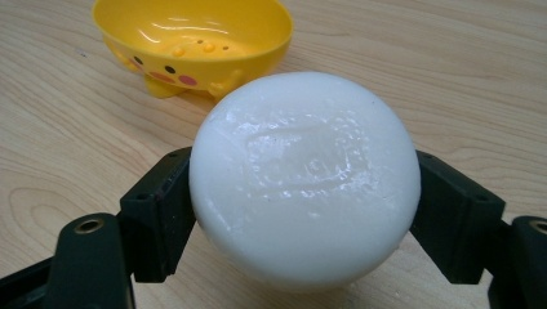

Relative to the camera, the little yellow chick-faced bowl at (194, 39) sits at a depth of 19.7 centimeters.
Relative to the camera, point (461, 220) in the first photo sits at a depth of 6.8 centimeters.
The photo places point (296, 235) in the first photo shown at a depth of 6.5 centimeters.
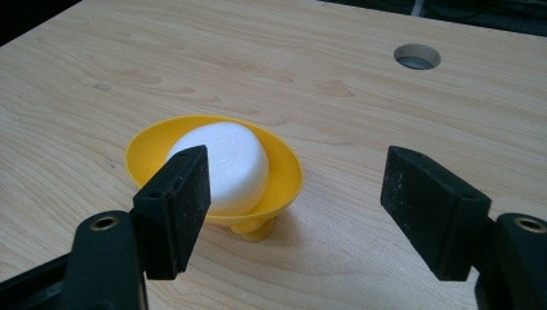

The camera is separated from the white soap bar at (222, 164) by 17.2 centimeters.
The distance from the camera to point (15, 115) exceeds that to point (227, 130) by 12.9 centimeters.
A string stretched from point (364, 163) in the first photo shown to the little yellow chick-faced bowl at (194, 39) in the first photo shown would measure 17.0 centimeters.
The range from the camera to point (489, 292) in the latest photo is 6.4 centimeters.
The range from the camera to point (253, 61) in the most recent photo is 33.9 centimeters.
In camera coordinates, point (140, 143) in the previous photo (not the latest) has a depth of 18.2 centimeters.
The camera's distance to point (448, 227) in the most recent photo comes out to 7.1 centimeters.
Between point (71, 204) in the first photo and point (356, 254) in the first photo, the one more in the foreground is point (356, 254) in the first photo.
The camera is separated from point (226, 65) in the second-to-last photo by 14.1 centimeters.
